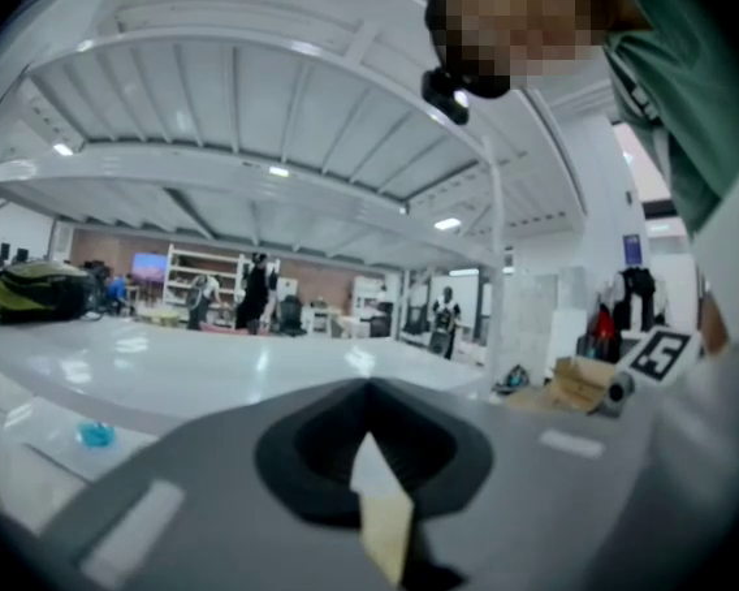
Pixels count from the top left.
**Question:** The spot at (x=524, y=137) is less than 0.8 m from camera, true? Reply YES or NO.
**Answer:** NO.

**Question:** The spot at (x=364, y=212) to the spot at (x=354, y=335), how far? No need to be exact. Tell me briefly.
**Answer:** About 3.0 m, straight-line.

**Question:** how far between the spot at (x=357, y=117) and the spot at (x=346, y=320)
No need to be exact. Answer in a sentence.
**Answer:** That's roughly 3.1 m.

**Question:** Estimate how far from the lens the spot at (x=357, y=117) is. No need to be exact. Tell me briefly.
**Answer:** Close to 0.5 m.

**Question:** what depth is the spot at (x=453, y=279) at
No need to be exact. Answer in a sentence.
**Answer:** The spot at (x=453, y=279) sits about 4.8 m away.

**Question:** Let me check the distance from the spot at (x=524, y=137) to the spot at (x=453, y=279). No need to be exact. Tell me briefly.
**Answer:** Looks like 3.8 m.

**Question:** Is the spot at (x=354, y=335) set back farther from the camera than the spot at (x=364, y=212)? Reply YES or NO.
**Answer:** YES.

